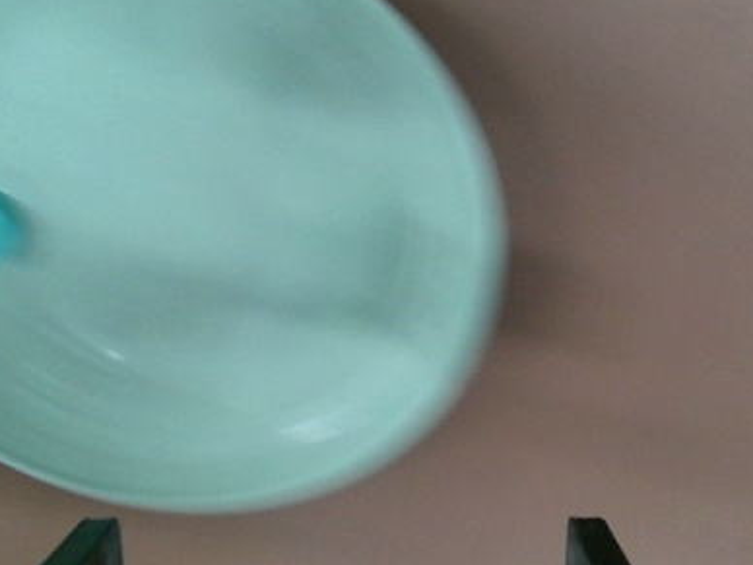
Input: so is the green plate at pixel (136, 191) left of the tool tip or what
Yes or no?
Output: yes
Input: How big a vertical shift, in the end effector's frame, aims the gripper at the green plate at pixel (136, 191)? Tell me briefly.
Output: The green plate at pixel (136, 191) is 74mm up.
Input: In this picture, how far from the camera is the green plate at pixel (136, 191)? Tell me briefly.
Output: 227mm or so.
